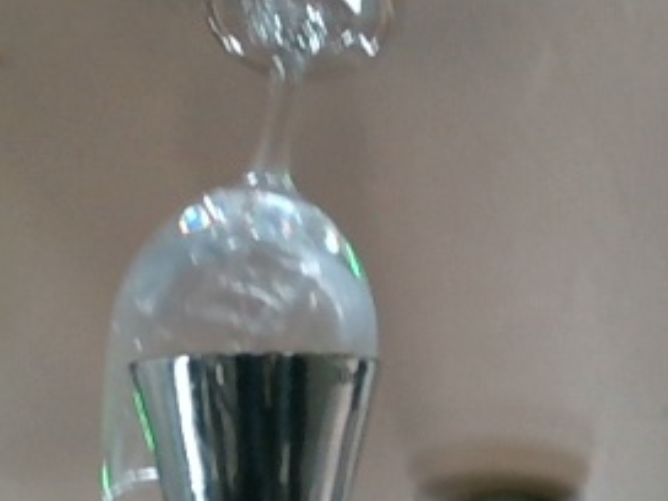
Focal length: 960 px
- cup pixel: (254,467)
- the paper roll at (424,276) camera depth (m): Not in this picture
